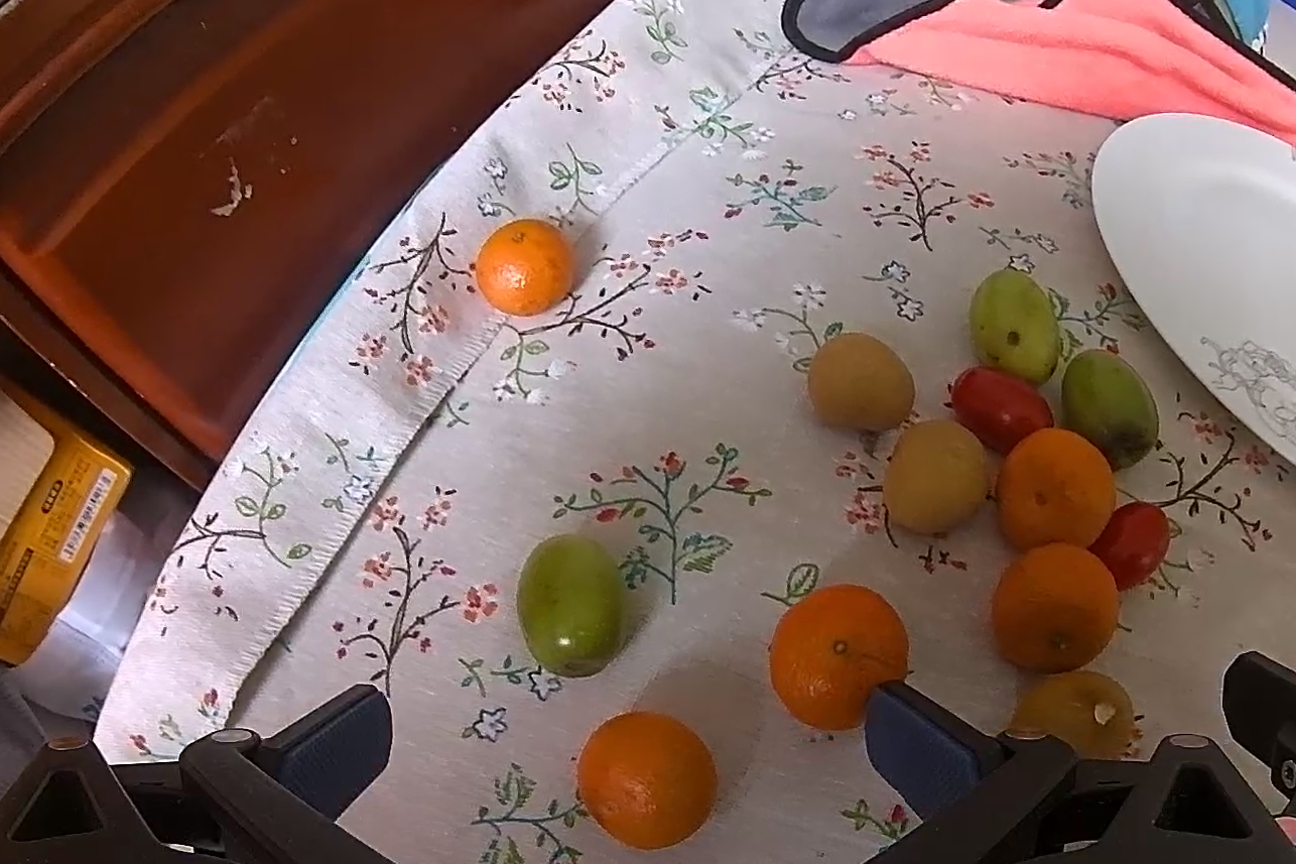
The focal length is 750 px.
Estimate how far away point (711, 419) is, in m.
0.219
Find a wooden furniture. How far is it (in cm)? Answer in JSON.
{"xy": [162, 155], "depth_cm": 16.7}
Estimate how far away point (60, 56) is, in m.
0.114
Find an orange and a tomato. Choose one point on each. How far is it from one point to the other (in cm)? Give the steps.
Orange: at (839, 642), depth ≈ 16.0 cm
Tomato: at (1136, 537), depth ≈ 16.5 cm
Gap across the image ≈ 8.9 cm
Depth gap = 16.5 − 16.0 = 0.5 cm
Total distance = √(gap across the image² + depth gap²) = √(8.9² + 0.5²) = 8.9 cm
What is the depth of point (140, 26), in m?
0.133
